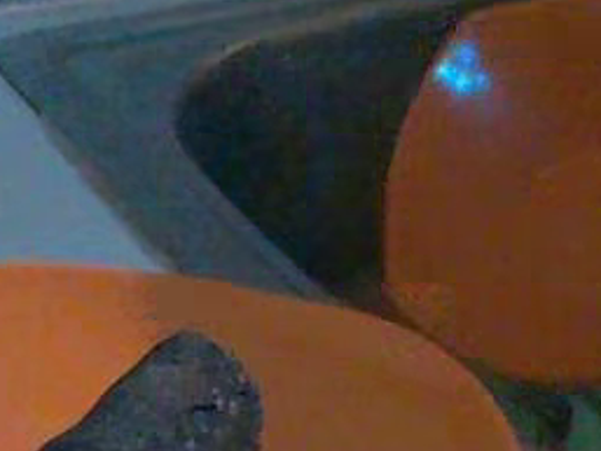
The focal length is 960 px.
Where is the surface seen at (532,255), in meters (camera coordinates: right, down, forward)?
(0.103, 0.014, 0.412)

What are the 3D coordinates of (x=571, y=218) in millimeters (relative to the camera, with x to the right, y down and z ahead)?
(121, -3, 414)

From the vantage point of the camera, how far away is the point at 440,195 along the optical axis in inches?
17.04

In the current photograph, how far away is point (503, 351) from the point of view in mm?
382

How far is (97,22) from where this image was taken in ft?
1.423

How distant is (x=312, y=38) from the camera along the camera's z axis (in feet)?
1.437

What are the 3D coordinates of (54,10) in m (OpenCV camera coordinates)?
(-0.107, -0.094, 0.458)

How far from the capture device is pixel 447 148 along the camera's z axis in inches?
17.27

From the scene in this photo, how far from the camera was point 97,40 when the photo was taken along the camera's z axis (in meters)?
0.419

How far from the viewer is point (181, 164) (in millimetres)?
336

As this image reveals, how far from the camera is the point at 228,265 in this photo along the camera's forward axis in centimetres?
28.2

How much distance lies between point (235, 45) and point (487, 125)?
11.8cm

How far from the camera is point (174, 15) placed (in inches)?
17.47
